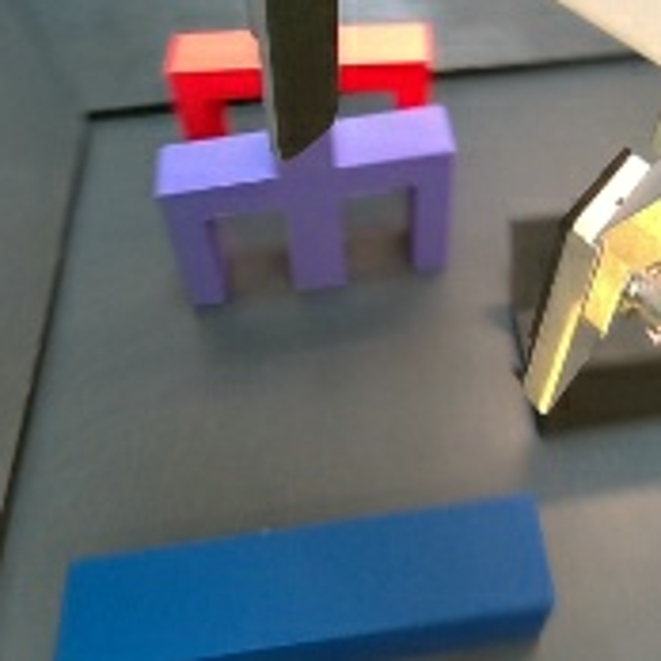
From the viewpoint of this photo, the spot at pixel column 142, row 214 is 40.4 centimetres away.
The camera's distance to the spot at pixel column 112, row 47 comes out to 44.5 centimetres.
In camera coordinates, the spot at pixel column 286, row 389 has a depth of 33.1 centimetres.
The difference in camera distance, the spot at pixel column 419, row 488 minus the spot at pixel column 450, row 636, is 5.3 centimetres.
